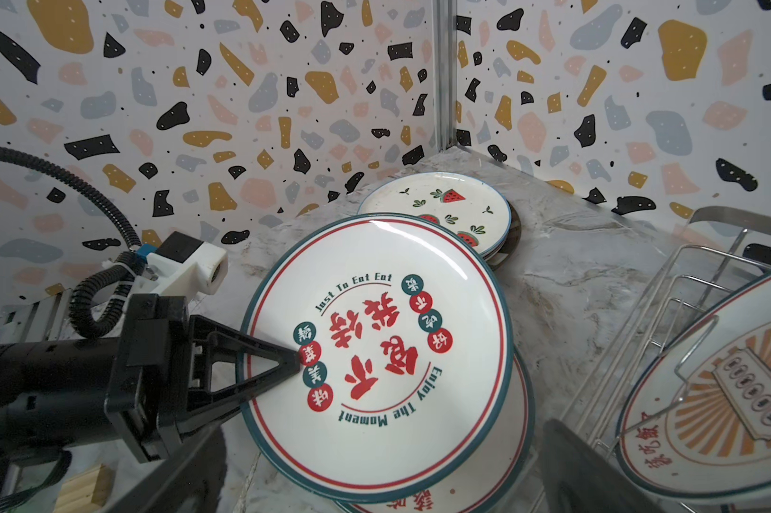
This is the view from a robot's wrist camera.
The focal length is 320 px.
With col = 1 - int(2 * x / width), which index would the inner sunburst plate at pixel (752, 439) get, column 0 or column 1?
column 0
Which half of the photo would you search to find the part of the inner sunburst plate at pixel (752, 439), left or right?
right
